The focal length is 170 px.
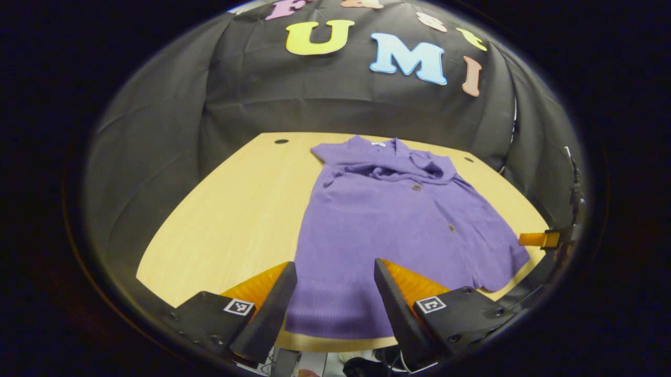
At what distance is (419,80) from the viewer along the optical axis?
551 mm

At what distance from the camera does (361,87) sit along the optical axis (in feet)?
2.020

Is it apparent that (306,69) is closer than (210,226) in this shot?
No

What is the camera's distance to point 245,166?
0.432m

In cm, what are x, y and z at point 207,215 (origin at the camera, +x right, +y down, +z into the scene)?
(-25.2, 5.2, 25.6)

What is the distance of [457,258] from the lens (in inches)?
7.39

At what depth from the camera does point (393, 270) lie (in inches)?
4.67

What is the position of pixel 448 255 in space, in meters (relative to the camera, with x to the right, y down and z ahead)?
(0.173, 0.109, 0.197)

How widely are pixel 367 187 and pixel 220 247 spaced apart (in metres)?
0.304

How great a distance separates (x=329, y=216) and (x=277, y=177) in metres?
0.197

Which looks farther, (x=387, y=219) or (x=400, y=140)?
(x=400, y=140)

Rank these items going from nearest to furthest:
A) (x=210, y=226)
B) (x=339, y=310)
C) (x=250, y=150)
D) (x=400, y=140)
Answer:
(x=339, y=310) < (x=210, y=226) < (x=250, y=150) < (x=400, y=140)

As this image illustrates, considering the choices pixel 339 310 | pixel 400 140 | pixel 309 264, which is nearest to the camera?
pixel 339 310

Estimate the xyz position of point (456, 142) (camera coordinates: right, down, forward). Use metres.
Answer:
(0.719, -0.341, 0.756)

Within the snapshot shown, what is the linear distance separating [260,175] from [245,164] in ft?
0.333

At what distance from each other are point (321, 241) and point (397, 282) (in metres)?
0.146

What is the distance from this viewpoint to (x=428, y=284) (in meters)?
0.089

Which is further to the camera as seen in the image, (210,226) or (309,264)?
(210,226)

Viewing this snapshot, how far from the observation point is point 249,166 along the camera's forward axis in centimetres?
43.4

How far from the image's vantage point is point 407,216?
0.907 ft

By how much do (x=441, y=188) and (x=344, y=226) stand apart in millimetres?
286

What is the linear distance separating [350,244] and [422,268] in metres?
0.111

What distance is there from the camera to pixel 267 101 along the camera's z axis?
0.687 metres
